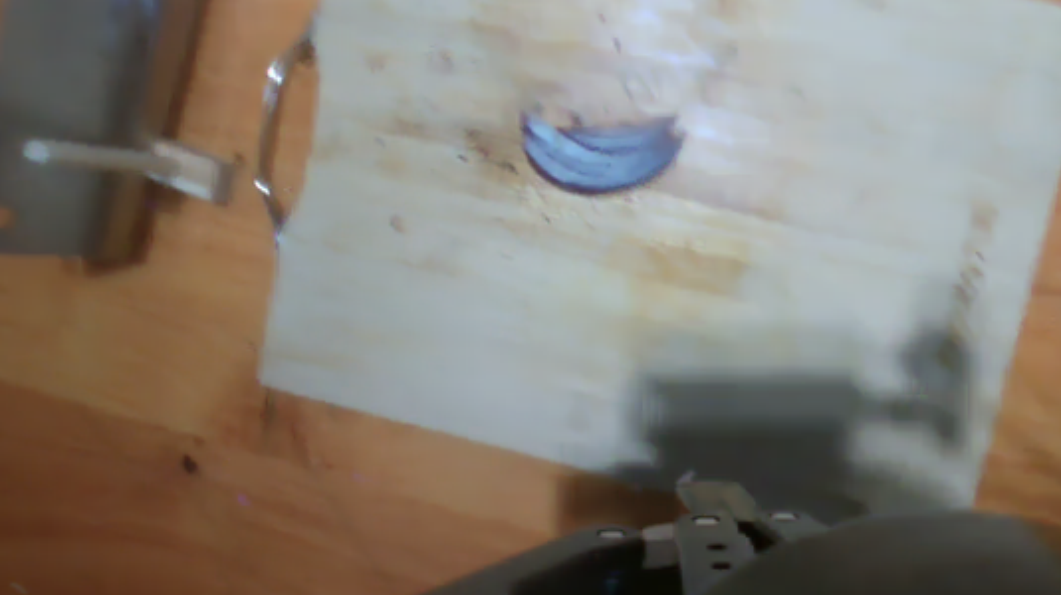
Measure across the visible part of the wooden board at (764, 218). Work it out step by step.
Physical size ≈ 32.4 cm
Edge pixels: (314, 146), (1034, 261)
Apparent size = √((1034 − 314)² + (261 − 146)²) = 729 px
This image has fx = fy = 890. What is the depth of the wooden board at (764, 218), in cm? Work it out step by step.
Depth = focal length × physical size ÷ apparent size = 890 × 32.4 ÷ 729 = 39.6 cm
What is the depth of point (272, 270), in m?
0.44
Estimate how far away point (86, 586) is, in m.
0.47
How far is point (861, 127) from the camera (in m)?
0.39
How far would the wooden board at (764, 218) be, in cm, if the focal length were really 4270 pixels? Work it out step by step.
Depth = focal length × physical size ÷ apparent size = 4270 × 32.4 ÷ 729 = 189.8 cm
